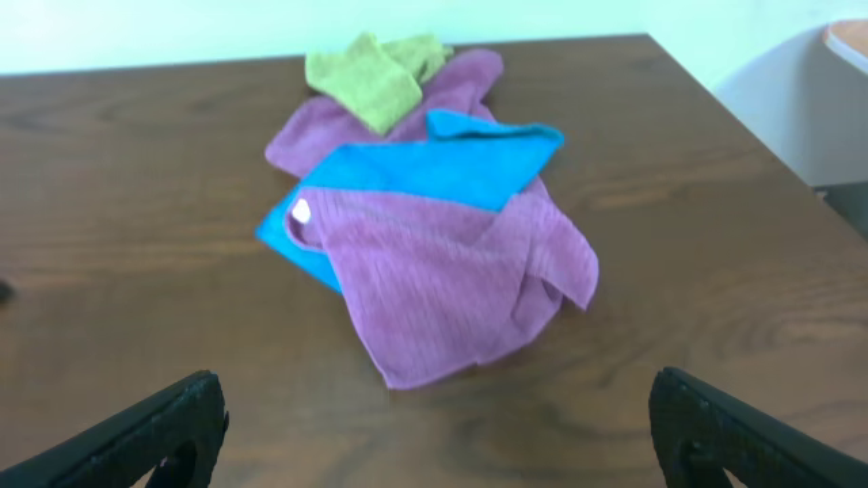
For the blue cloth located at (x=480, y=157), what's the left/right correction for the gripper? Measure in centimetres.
4.8 right
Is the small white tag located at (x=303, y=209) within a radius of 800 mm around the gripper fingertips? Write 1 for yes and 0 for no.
1
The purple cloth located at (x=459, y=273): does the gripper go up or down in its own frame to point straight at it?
down
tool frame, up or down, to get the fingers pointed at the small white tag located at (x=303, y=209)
down
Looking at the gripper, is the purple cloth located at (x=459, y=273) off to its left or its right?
right
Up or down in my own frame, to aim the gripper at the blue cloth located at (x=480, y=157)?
down
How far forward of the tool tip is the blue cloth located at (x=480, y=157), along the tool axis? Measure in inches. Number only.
14.1
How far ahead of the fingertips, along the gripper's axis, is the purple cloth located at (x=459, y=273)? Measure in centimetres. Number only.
24.3
